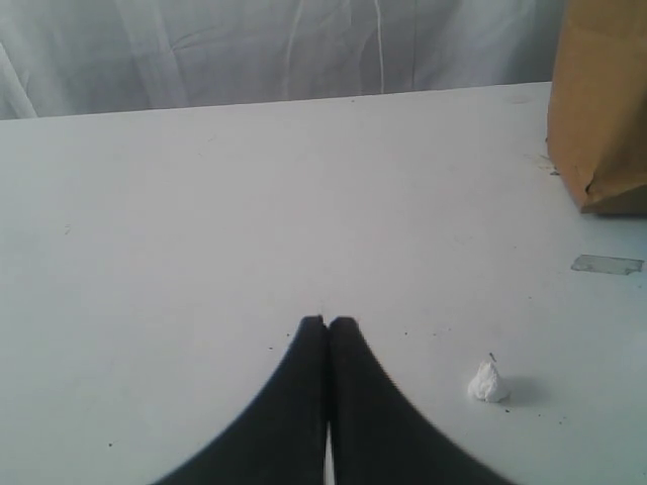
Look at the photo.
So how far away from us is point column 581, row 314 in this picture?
Looks like 33.7 centimeters.

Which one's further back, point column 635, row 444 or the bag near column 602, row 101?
The bag near column 602, row 101 is more distant.

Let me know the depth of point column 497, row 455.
Approximately 25.9 centimeters.

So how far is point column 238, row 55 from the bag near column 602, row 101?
That's roughly 52.8 centimeters.

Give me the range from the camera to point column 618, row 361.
Close to 30.4 centimeters.

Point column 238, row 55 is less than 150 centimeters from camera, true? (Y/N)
Y.

